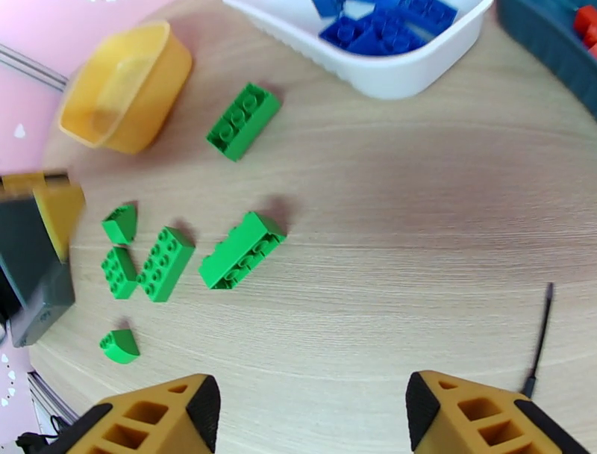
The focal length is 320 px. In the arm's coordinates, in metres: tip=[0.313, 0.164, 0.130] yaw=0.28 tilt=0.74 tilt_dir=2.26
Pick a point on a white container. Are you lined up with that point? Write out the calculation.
White container: at (374, 76)
Going straight down, the gripper lands at: (373, 339)
Error right in the picture ≈ 0.019 m
Error up in the picture ≈ 0.163 m
Picture right, in the arm's axes = (cos(yaw), sin(yaw)) = (cos(0.28), sin(0.28)) = (0.961, 0.276)
Picture up, in the arm's axes = (-sin(yaw), cos(yaw)) = (-0.276, 0.961)
Move = error right × picture right + error up × picture up = 0.019 × (0.961, 0.276) + 0.163 × (-0.276, 0.961) = (-0.027, 0.162) m
Goal = tip + move = (0.313, 0.164) + (-0.027, 0.162) = (0.286, 0.326) m
Length of the move = √((-0.027)² + 0.162²) = 0.164 m
Lined up (within 0.02 m)? 0.164 ≥ 0.02, so no
